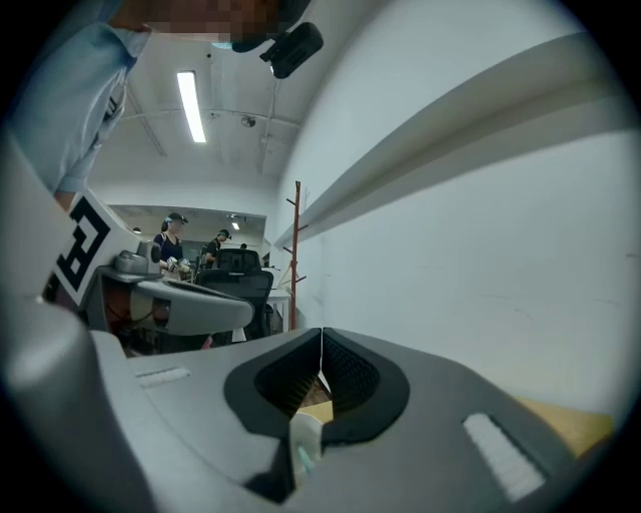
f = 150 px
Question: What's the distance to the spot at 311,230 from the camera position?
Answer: ~1.39m

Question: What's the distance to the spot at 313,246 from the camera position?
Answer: ~1.32m

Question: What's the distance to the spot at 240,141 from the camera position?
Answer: ~2.25m

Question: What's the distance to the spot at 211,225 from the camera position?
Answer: ~4.83m

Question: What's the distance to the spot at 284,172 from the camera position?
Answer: ~2.39m

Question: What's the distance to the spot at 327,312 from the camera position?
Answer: ~1.03m

